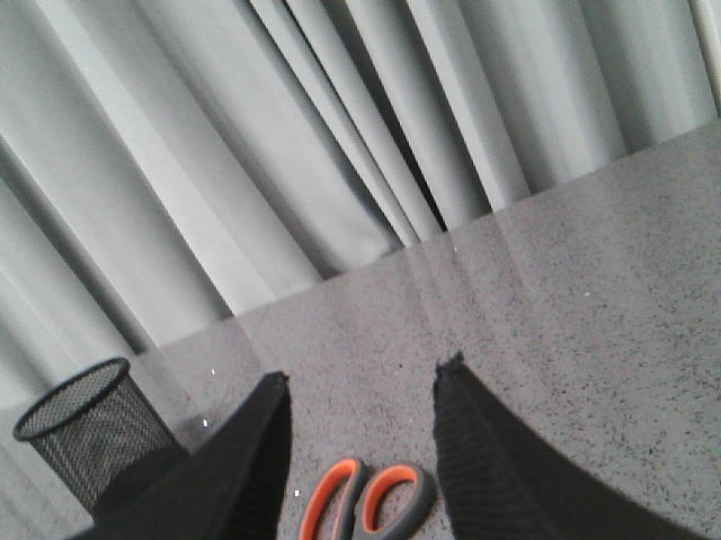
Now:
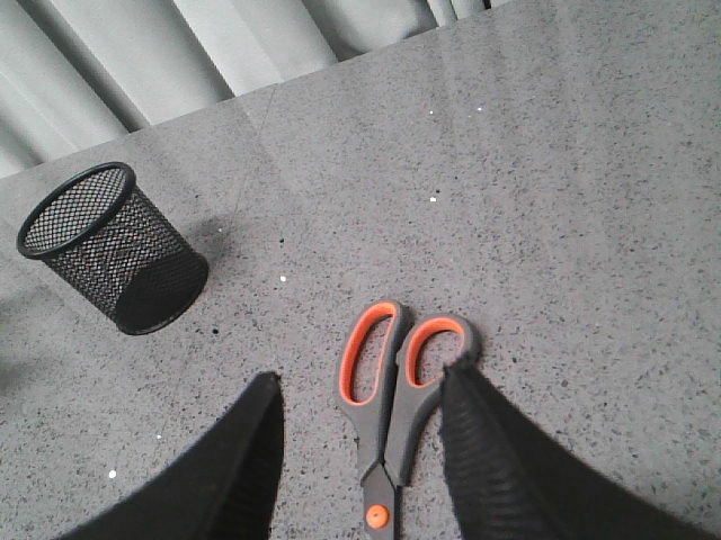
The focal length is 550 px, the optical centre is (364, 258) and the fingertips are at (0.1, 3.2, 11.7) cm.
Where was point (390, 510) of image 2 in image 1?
out of view
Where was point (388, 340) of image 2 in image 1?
[347, 493]
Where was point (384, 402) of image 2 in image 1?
out of view
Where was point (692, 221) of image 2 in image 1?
[612, 362]
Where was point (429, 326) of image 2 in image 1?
[387, 476]
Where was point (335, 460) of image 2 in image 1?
out of view
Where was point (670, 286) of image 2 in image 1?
[598, 416]
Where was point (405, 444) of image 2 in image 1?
out of view
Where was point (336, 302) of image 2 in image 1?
[304, 470]
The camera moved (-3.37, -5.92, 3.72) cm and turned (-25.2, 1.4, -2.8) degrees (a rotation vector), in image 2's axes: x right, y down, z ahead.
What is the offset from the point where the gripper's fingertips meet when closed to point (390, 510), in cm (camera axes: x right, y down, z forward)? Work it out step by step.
In image 1: out of view, so can't triangulate
Depth ≈ 25.0 cm
Right of the camera ≈ 1.1 cm
Down from the camera ≈ 11.3 cm
Offset = (right, down, depth) - fingertips = (1.1, 11.3, 25.0) - (0.1, 3.2, 11.7) = (1.0, 8.1, 13.3) cm
Between the fingers? no
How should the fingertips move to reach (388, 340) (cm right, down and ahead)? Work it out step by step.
In image 1: (347, 493)
Lens distortion: small
With the camera's turn undone = (347, 493) rotated by (25.2, -1.4, 2.8) degrees = (330, 237)
Shift in y = 237 - 340 = -103 px
Pixels from centre = 237 - 258 = -21 px
Depth = (focal length · move down - pixels from centre · move ahead) / shift = (550 · (-5.92) - (-21) · 3.72) / (-103) = (-3256 - (-78.12)) / (-103) = -3177.88 / (-103) = 30.9 cm
Right of the camera = (x - centre x) · depth / focal length = (388 - 364) · 30.9 / 550 = 1.3 cm
Down from the camera = (y - centre y) · depth / focal length = (340 - 258) · 30.9 / 550 = 4.6 cm
Offset = (right, down, depth) - fingertips = (1.3, 4.6, 30.9) - (0.1, 3.2, 11.7) = (1.2, 1.4, 19.2) cm
Between the fingers? no
